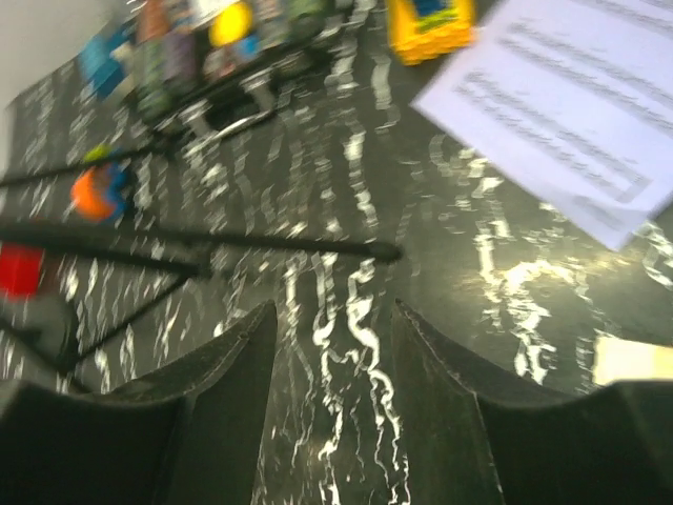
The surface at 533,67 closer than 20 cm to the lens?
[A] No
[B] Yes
A
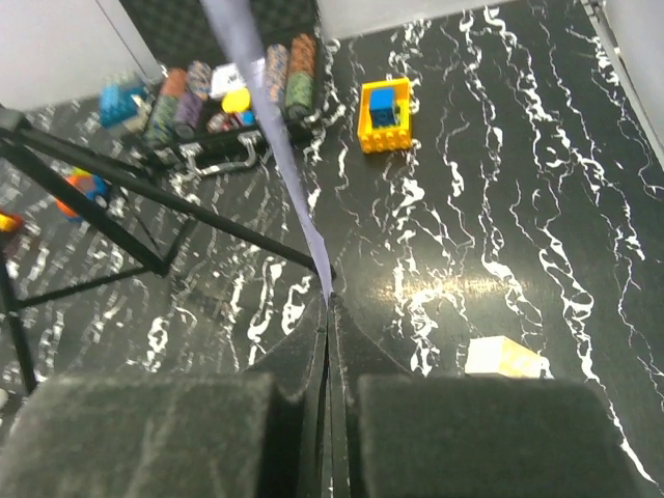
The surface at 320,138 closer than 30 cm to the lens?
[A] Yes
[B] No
B
